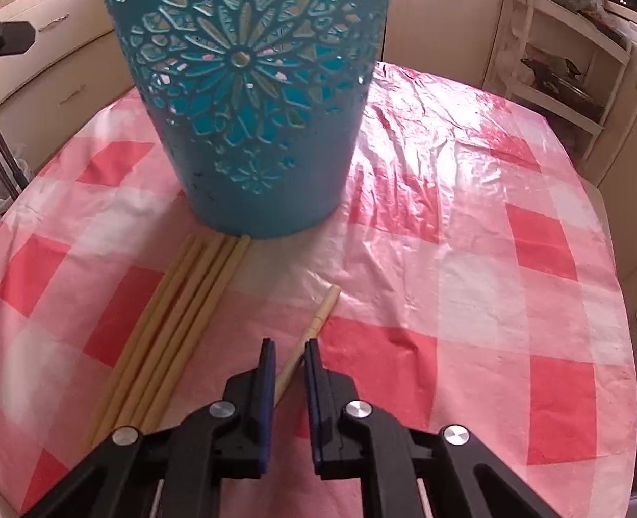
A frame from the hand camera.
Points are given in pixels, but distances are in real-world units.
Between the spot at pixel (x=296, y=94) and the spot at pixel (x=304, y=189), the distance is 5.2 cm.
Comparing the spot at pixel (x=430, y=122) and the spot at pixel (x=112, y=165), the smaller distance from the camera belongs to the spot at pixel (x=112, y=165).
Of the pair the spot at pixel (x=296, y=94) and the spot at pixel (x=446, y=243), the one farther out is the spot at pixel (x=446, y=243).
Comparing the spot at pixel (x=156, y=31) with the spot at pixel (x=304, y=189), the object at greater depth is the spot at pixel (x=304, y=189).
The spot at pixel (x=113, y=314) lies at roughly 13.4 cm from the camera.
